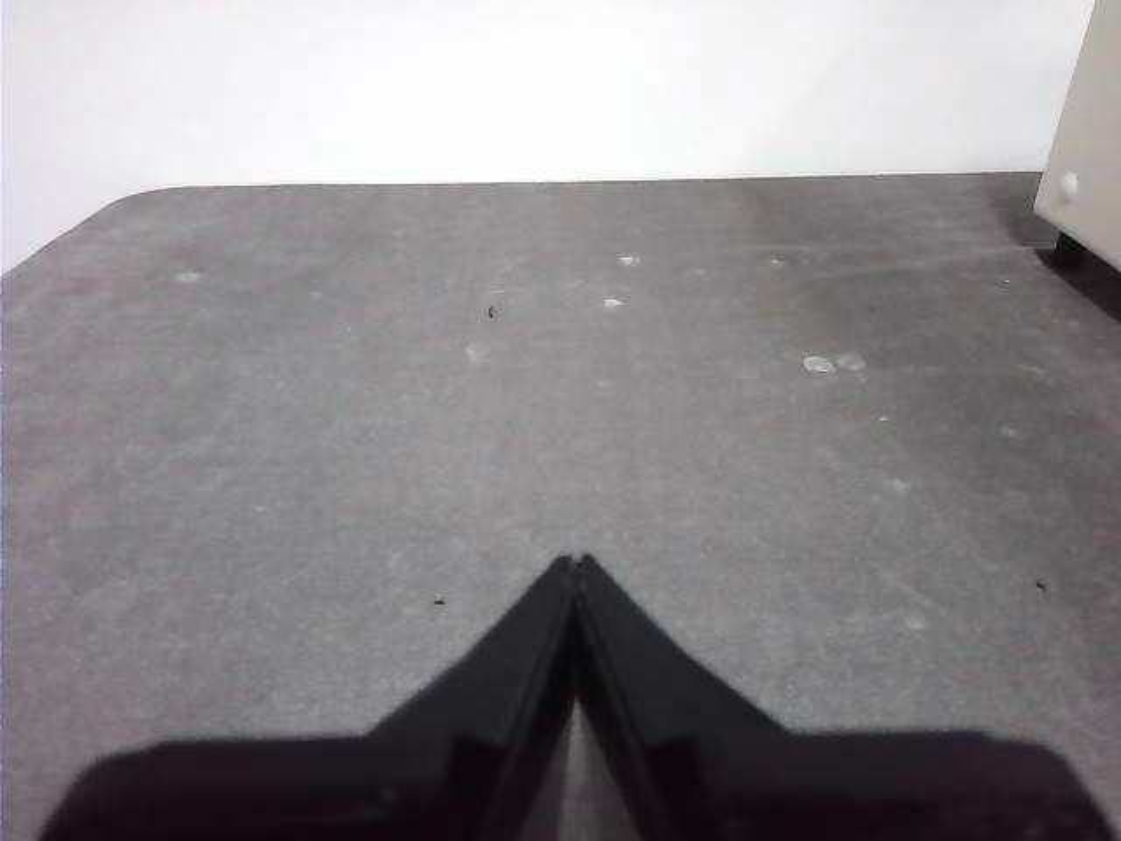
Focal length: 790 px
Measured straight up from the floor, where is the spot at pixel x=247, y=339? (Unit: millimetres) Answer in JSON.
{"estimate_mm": 0}
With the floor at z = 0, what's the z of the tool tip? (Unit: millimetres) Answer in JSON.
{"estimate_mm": 120}
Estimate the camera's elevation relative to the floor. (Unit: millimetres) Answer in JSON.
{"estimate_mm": 213}
